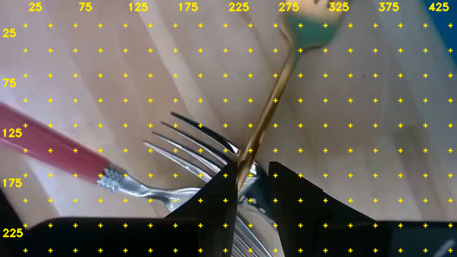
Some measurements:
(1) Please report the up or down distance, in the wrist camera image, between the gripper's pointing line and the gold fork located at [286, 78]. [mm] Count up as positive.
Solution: 42
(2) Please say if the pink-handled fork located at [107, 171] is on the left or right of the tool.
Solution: left
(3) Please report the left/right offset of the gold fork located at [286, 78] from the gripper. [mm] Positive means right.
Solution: 15
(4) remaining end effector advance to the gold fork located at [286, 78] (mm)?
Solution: 11
